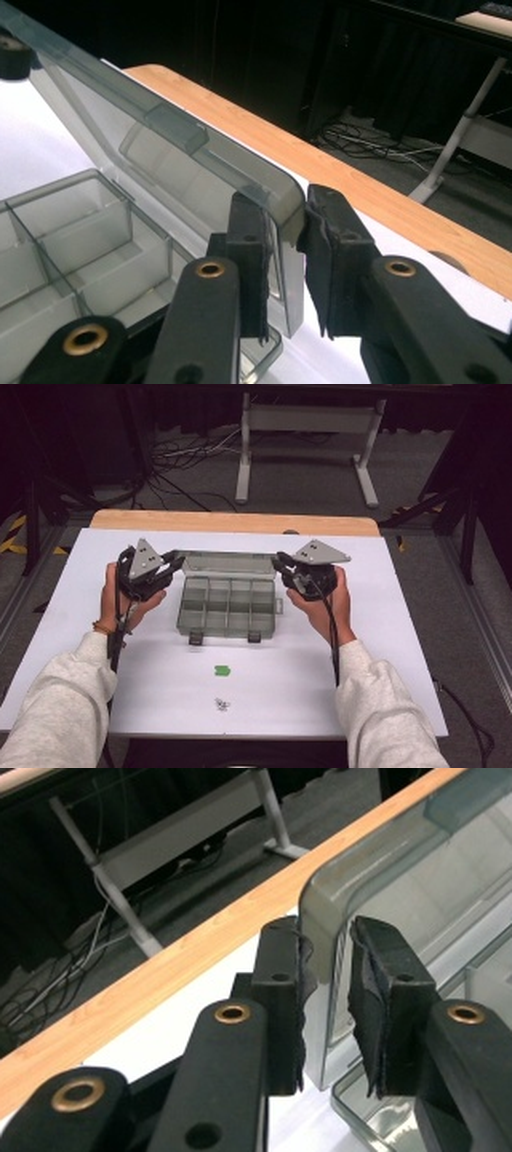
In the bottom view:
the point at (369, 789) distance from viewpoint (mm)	2182
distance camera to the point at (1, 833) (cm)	165.2
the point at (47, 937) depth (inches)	73.9
